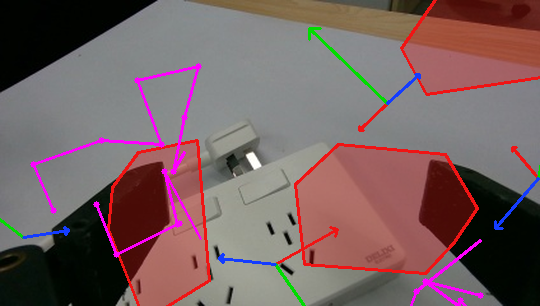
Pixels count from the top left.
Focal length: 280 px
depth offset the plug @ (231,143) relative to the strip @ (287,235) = 37 mm
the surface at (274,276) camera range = 134 mm
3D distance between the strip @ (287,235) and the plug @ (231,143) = 71 mm
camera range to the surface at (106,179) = 225 mm
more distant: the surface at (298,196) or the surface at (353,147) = The surface at (353,147)
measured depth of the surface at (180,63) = 321 mm
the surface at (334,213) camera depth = 149 mm
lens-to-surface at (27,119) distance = 300 mm
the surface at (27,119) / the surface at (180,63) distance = 176 mm
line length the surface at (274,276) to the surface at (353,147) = 113 mm
